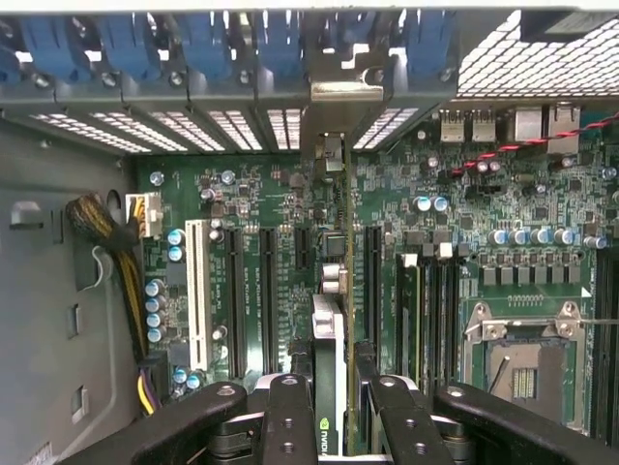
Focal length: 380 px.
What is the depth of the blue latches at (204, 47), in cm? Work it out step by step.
Actual span ~ 1.1 cm
Edges: (184, 52), (226, 42)
Span in the image = sqrt((226 - 184)**2 + (52 - 42)**2) = 43 px
Depth = focal length * actual span / span in the image = 380 * 1.1 / 43 = 9.7 cm
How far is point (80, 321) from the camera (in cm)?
17.2
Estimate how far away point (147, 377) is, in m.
0.205
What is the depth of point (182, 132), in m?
0.162
